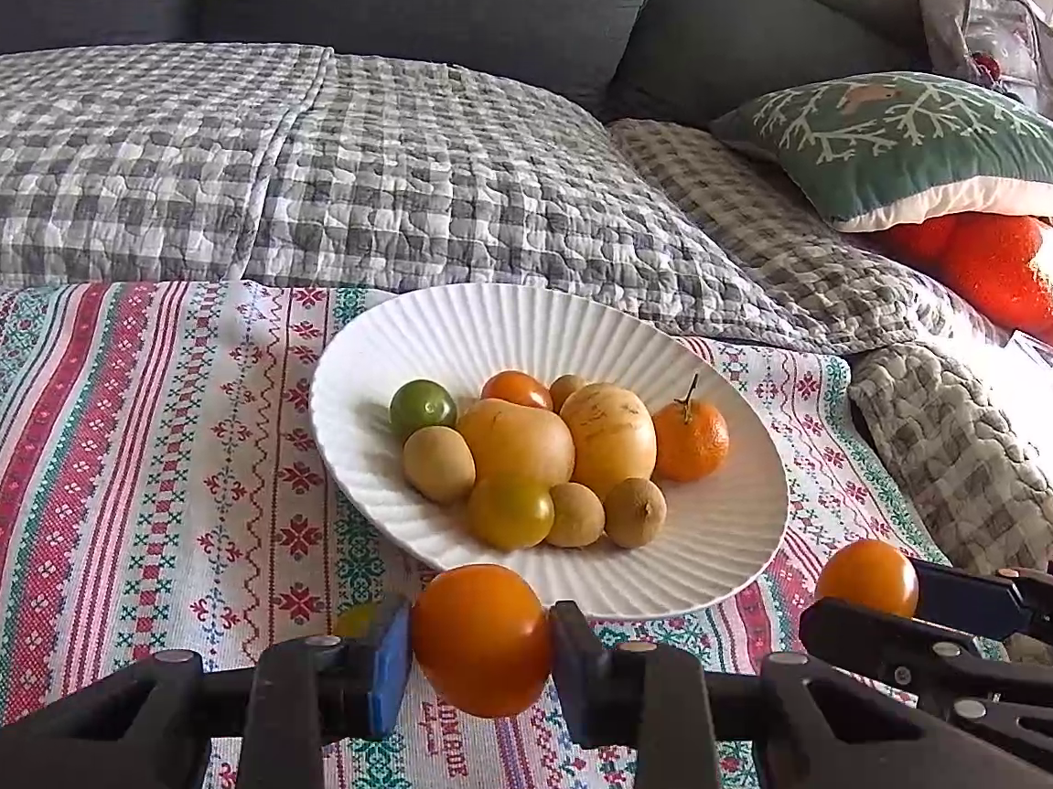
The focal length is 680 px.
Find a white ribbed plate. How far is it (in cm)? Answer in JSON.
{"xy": [456, 335], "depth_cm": 33.7}
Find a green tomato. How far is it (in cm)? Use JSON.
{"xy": [420, 406], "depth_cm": 26.7}
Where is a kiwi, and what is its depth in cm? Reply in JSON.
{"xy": [634, 506], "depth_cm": 25.7}
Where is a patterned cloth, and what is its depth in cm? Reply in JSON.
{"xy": [19, 493], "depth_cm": 23.1}
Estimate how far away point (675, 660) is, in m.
0.097
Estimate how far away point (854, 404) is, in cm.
41.5
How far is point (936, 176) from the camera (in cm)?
45.3
